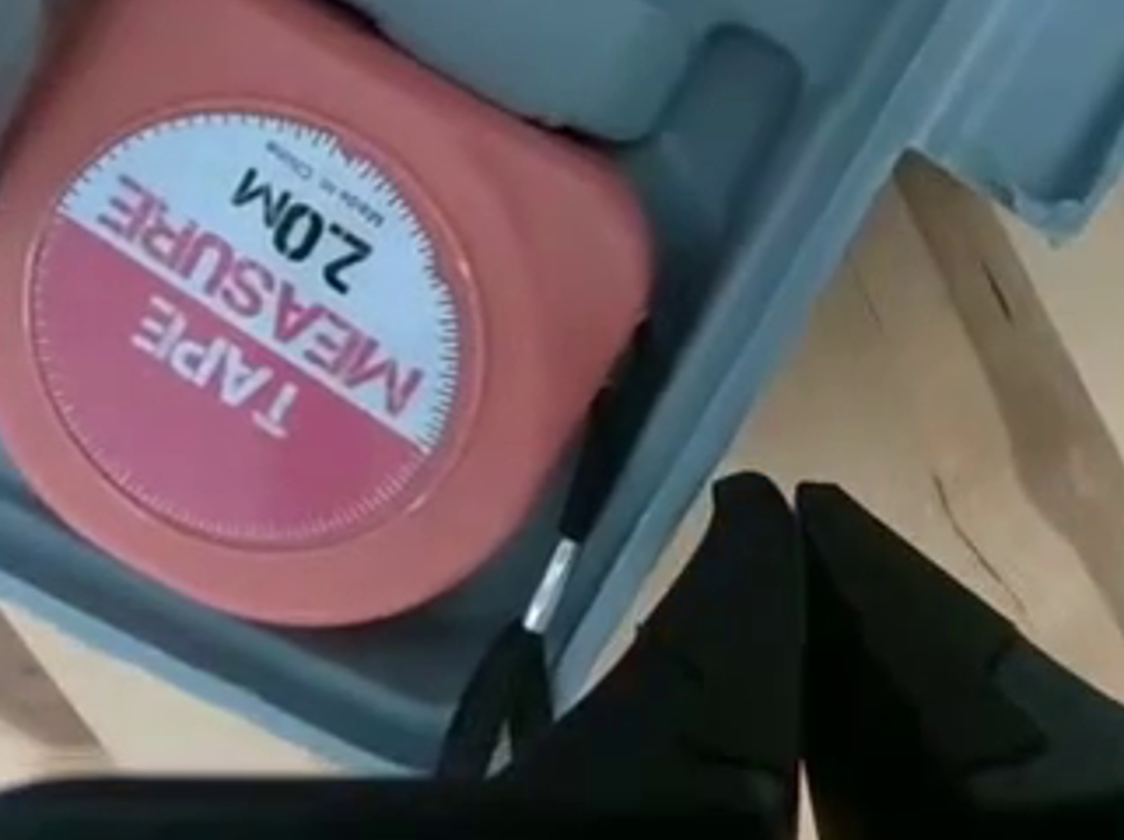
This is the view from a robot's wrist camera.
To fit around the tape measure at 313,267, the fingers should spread 61 mm.
